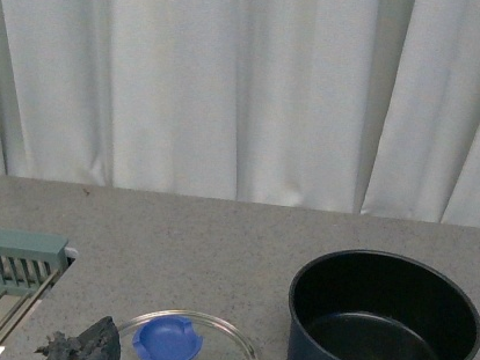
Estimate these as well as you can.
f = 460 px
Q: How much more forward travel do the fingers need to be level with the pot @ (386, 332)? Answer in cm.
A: Approx. 30.3 centimeters.
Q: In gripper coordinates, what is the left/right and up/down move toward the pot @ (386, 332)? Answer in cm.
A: Shift 11.9 centimeters right and 25.5 centimeters down.
